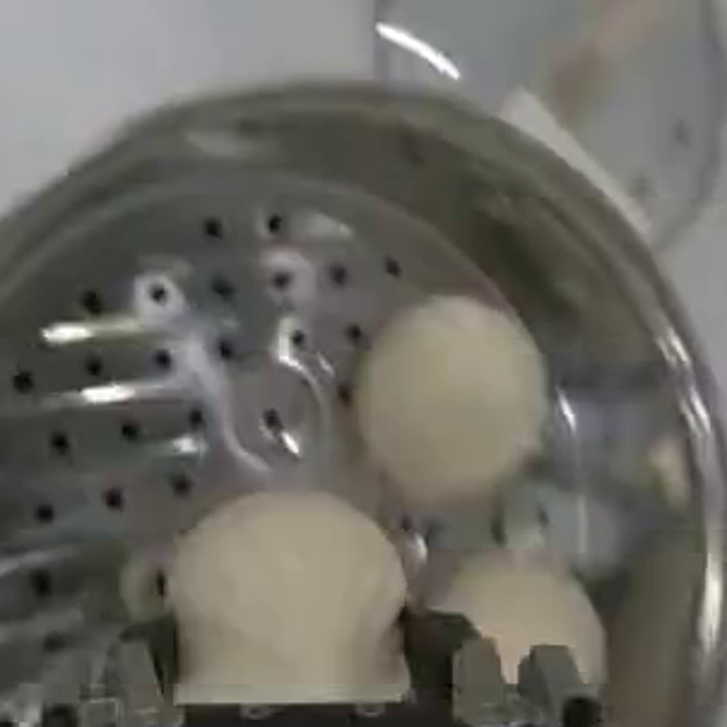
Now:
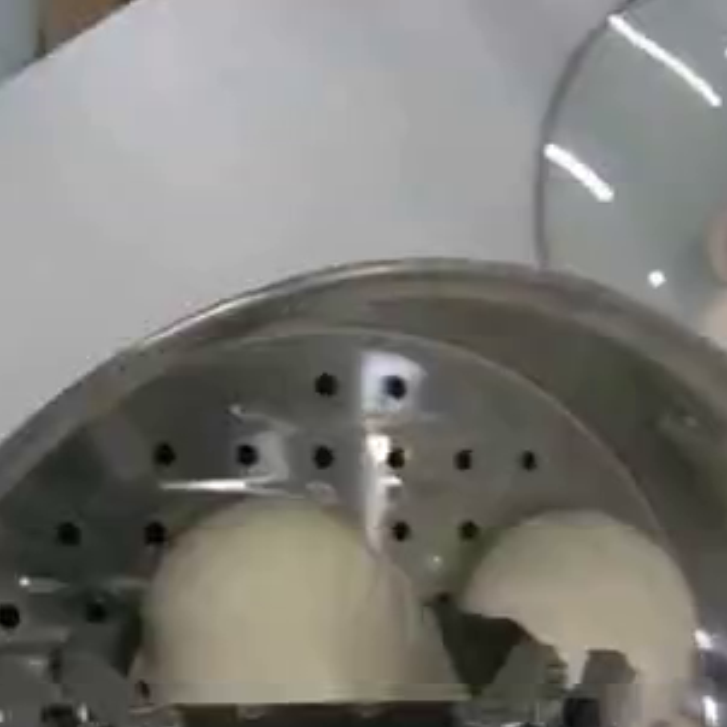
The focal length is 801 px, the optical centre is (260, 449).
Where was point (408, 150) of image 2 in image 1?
[256, 46]
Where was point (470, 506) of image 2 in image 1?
[352, 313]
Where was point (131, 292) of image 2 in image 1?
hidden
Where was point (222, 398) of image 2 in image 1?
[127, 253]
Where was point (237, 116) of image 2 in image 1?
[96, 37]
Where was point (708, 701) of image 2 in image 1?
[573, 442]
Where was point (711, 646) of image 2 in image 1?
[566, 396]
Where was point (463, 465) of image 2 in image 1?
[339, 280]
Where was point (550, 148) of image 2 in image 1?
[382, 25]
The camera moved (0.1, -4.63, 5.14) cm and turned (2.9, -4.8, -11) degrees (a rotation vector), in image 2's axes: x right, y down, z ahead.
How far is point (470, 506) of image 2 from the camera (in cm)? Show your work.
Match in image 1: (352, 313)
Lens distortion: small
Corrected for the turn = (352, 313) rotated by (-2.9, 4.8, 11) degrees = (440, 379)
Parallax in y = 379 - 506 = -127 px
Pixels from centre = 379 - 449 = -70 px
Depth = (focal length * move down - pixels from centre * move ahead) / parallax = (801 * (-4.63) - (-70) * 5.14) / (-127) = (-3708.63 - (-359.8)) / (-127) = -3348.83 / (-127) = 26.4 cm
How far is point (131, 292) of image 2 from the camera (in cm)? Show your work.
Match in image 1: hidden, so can't triangulate
Depth by eye ≈ 38.6 cm
